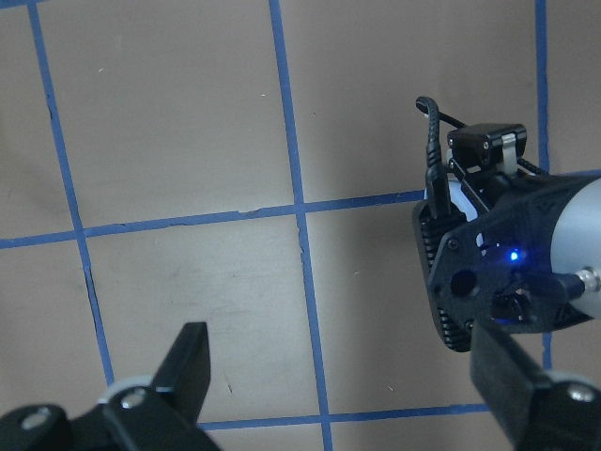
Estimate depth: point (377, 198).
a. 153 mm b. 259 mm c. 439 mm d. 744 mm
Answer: c. 439 mm
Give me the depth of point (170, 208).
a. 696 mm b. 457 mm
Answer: b. 457 mm
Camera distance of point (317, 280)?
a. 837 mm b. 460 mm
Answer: b. 460 mm
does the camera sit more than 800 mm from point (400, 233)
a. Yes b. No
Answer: b. No
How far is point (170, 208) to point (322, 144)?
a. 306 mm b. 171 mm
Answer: b. 171 mm
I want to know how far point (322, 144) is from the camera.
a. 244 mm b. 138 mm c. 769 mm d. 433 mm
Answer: d. 433 mm
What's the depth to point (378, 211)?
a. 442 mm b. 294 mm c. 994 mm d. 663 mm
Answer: a. 442 mm
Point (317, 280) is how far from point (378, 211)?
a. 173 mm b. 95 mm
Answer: b. 95 mm
